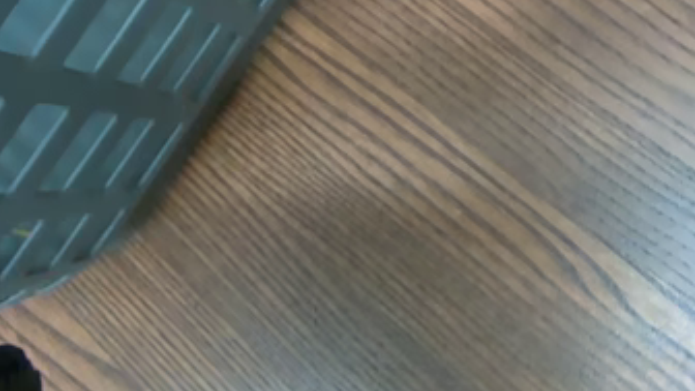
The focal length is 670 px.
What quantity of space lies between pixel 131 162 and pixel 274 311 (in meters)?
0.09

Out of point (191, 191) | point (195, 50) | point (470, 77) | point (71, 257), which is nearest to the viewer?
point (195, 50)

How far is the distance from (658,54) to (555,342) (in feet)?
0.37

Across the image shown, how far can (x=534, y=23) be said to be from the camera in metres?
0.25

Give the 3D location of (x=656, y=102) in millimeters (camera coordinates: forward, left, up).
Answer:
(237, -113, 34)

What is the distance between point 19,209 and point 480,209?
0.504 ft

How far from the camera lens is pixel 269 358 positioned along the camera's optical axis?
0.27 m

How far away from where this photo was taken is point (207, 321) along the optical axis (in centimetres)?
27.8

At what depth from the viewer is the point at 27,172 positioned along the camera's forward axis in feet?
0.55

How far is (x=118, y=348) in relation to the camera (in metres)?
0.29

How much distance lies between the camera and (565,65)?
245 mm

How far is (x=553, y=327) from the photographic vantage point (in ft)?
0.80

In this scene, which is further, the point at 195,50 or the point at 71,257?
the point at 71,257

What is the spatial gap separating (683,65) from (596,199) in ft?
0.19

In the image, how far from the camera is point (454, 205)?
10.00 inches

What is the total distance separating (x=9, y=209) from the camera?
17.3 cm

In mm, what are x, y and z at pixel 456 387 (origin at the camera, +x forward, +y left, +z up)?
(252, -41, -71)

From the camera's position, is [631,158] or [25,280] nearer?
[25,280]

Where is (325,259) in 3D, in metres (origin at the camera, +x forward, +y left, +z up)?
(0.266, 0.008, -0.025)

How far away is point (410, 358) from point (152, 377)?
0.353 feet

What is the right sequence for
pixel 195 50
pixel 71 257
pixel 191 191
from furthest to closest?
pixel 191 191 > pixel 71 257 > pixel 195 50

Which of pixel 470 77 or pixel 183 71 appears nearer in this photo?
pixel 183 71

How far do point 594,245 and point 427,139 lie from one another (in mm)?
73
